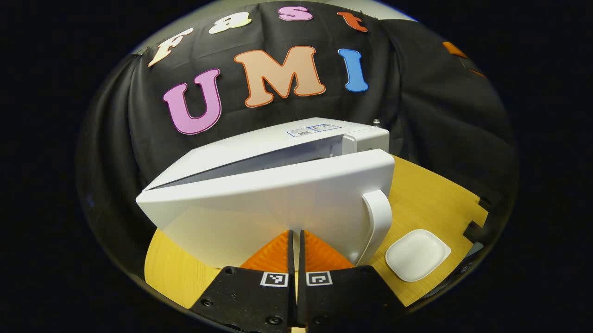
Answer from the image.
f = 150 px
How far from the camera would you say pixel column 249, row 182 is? 4.4 in
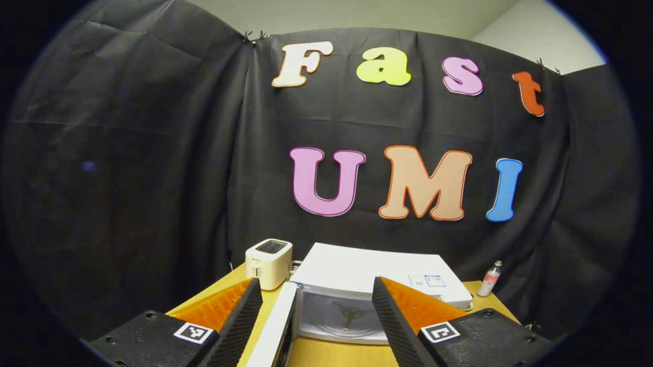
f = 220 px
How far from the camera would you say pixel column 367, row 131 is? 31.5 in
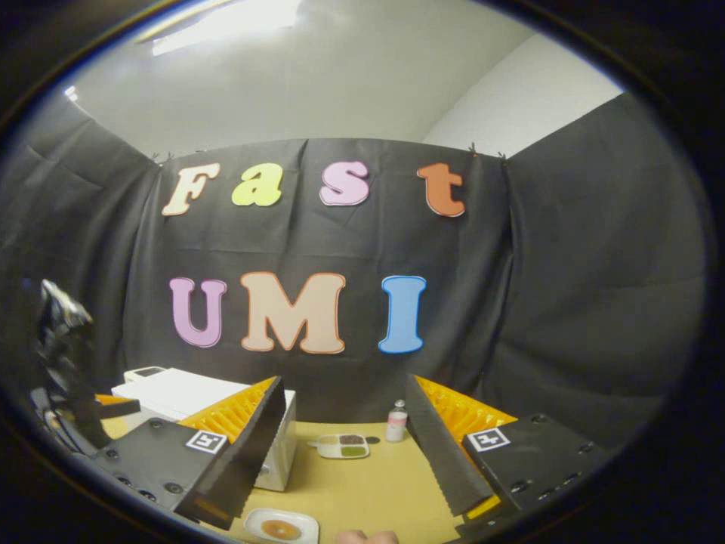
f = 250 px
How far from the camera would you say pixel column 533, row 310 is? 27.4 in
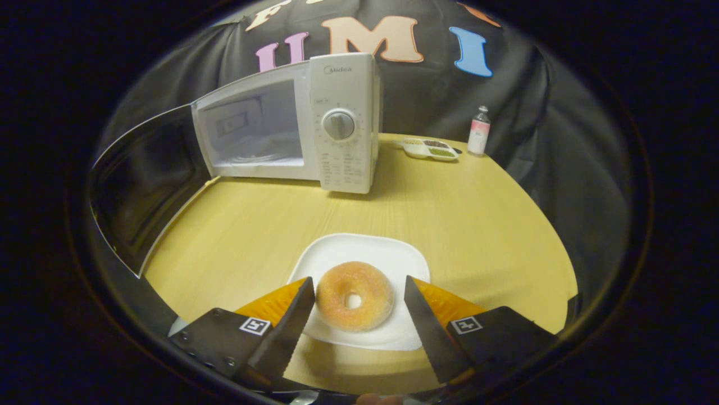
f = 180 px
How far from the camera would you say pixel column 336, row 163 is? 9.9 in
